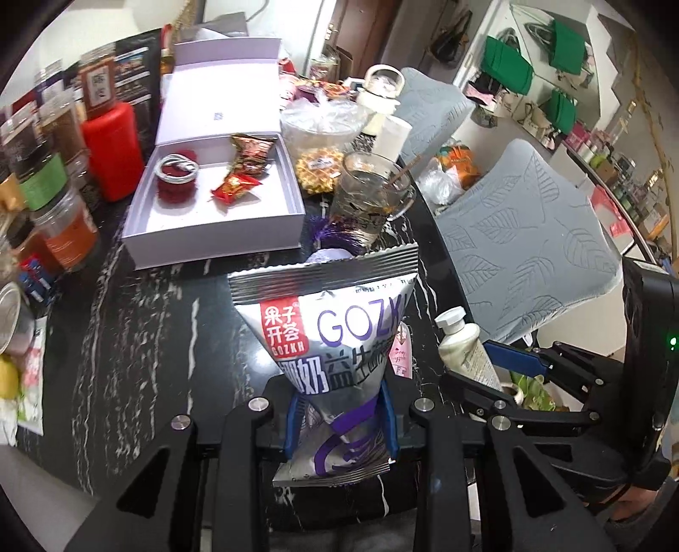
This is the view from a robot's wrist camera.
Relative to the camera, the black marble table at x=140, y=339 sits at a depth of 22.0 centimeters.
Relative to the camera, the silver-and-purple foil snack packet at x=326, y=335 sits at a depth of 8.0 centimeters.
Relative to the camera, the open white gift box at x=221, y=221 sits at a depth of 25.7 centimeters.
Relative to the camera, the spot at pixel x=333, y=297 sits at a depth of 8.5 centimeters.
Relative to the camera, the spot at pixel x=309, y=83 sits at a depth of 49.5 centimeters.
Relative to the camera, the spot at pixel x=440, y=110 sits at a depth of 58.1 centimeters.
